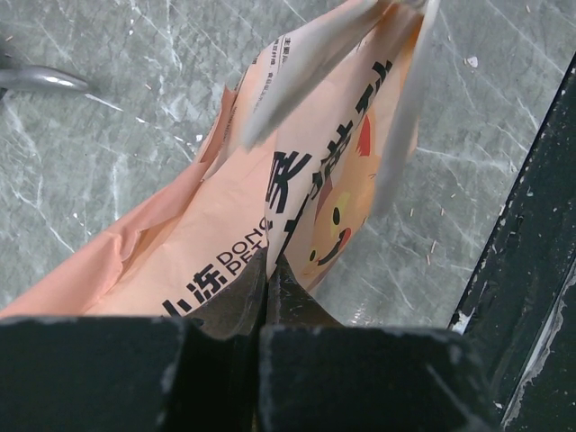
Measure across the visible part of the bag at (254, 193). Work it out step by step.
True span ≈ 9.7 cm
Endpoints: (203, 143), (329, 268)
Span in the image = √((329 − 203)² + (268 − 143)²) = 177 px
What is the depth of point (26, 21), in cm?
32.8
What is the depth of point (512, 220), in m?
0.283
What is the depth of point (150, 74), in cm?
31.5
